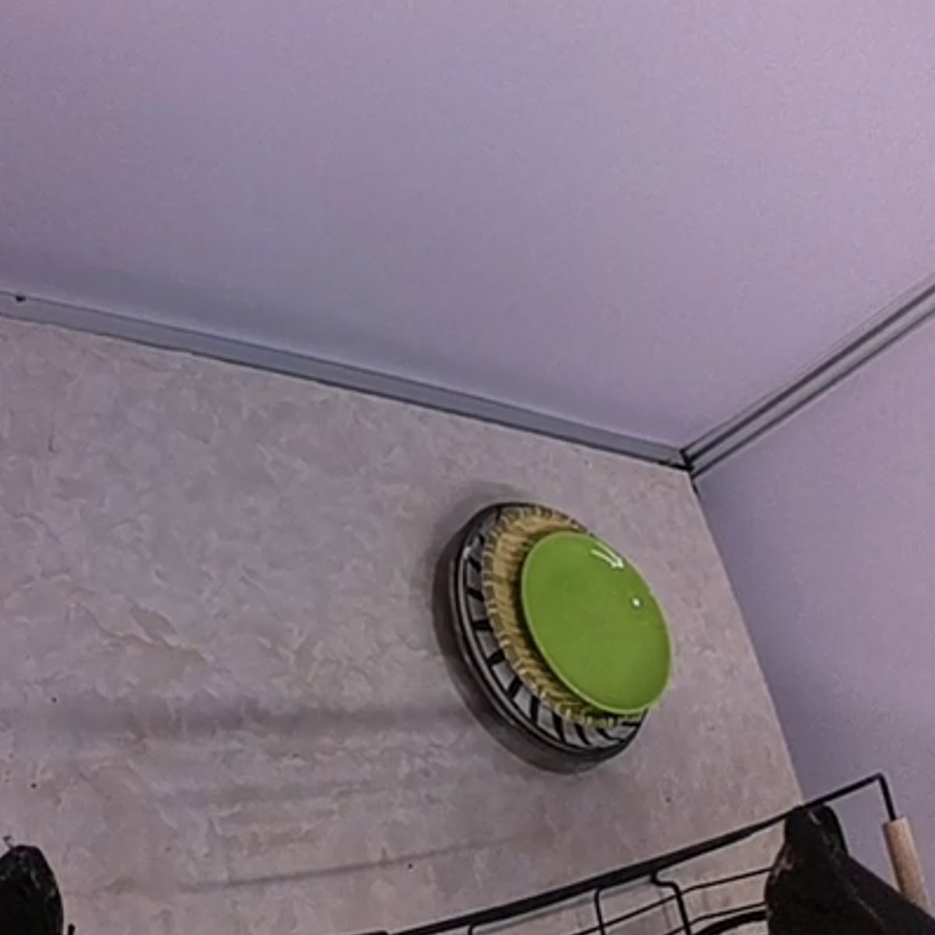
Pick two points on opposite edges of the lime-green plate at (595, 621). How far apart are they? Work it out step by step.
True span ≈ 14.9 cm
Opposite edges: (546, 539), (647, 708)
Apparent span = √((647 - 546)² + (708 - 539)²) = 197 px
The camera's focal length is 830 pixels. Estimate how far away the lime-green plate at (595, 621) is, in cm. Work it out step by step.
Depth = focal length × true span / apparent span = 830 × 14.9 / 197 = 62.8 cm
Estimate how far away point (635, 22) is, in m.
0.431
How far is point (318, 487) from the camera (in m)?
0.569
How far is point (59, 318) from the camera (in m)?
0.522
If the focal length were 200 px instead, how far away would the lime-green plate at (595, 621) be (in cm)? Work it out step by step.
Depth = focal length × true span / apparent span = 200 × 14.9 / 197 = 15.1 cm
